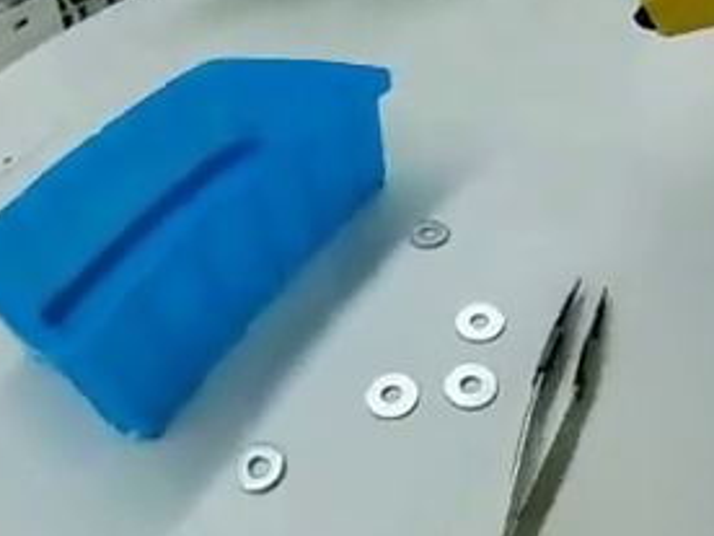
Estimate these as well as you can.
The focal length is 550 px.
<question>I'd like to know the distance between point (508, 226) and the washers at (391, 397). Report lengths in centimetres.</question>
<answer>9.1 centimetres</answer>
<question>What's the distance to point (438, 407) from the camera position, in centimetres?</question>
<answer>15.9 centimetres</answer>
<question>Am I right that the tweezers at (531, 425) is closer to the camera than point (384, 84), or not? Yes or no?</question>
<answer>yes</answer>
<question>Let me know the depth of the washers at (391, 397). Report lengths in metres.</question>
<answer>0.165 metres</answer>
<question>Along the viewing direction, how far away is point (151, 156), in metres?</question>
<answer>0.260 metres</answer>
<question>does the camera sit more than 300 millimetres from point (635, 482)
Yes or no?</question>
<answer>no</answer>
